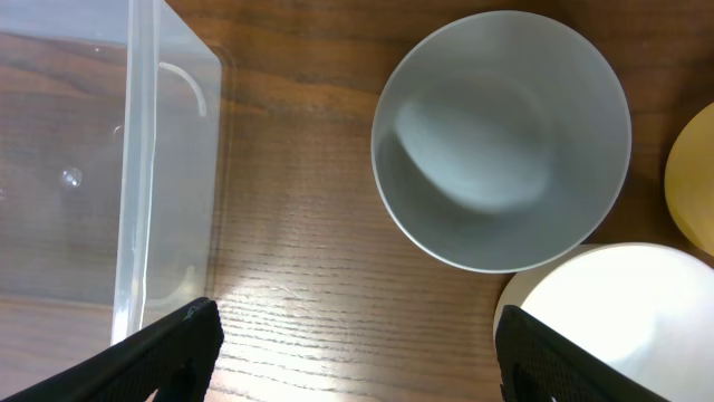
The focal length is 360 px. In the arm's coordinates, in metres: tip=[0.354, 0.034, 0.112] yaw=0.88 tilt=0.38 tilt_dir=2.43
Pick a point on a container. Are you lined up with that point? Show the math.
Container: at (109, 70)
Where the gripper would land: (353, 246)
Error right in the image ~ -0.144 m
Error up in the image ~ 0.103 m
Image right, in the arm's axes = (cos(yaw), sin(yaw)) = (cos(0.88), sin(0.88)) = (0.637, 0.771)
Image up, in the arm's axes = (-sin(yaw), cos(yaw)) = (-0.771, 0.637)
Move = error right * image right + error up * image up = -0.144 * (0.637, 0.771) + 0.103 * (-0.771, 0.637) = (-0.171, -0.045) m
Target = tip + move = (0.354, 0.034) + (-0.171, -0.045) = (0.183, -0.011) m
Length of the move = sqrt((-0.171)**2 + (-0.045)**2) = 0.177 m
Lined up (within 0.02 m)? 0.177 >= 0.02, so no
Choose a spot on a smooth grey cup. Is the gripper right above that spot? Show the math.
Smooth grey cup: at (502, 127)
Where the gripper would land: (353, 246)
Error right in the image ~ 0.087 m
Error up in the image ~ 0.071 m
Image right, in the arm's axes = (cos(yaw), sin(yaw)) = (cos(0.88), sin(0.88)) = (0.637, 0.771)
Image up, in the arm's axes = (-sin(yaw), cos(yaw)) = (-0.771, 0.637)
Move = error right * image right + error up * image up = 0.087 * (0.637, 0.771) + 0.071 * (-0.771, 0.637) = (0.001, 0.112) m
Target = tip + move = (0.354, 0.034) + (0.001, 0.112) = (0.355, 0.146) m
Length of the move = sqrt(0.001**2 + 0.112**2) = 0.112 m
Lined up (within 0.02 m)? 0.112 >= 0.02, so no
